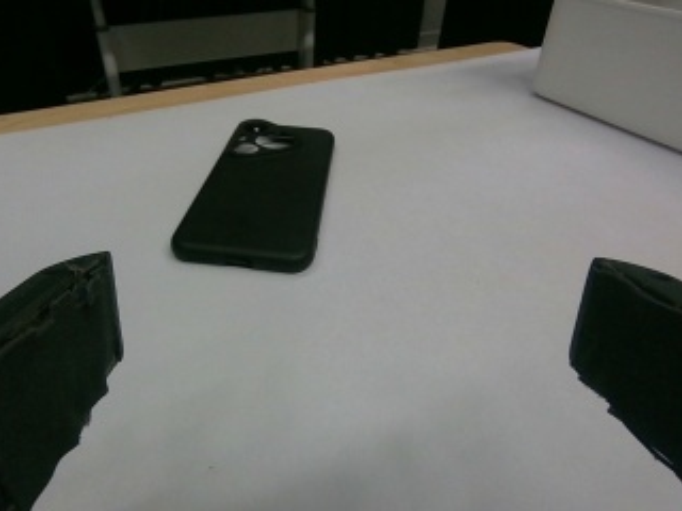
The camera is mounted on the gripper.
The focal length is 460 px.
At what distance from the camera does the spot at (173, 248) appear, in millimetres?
240 millimetres
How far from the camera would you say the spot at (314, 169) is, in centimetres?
31.0 centimetres
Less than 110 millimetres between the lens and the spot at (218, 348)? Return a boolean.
false
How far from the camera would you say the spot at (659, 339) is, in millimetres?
76 millimetres
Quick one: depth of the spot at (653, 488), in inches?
6.8 inches
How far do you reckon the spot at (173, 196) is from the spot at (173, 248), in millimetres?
63 millimetres
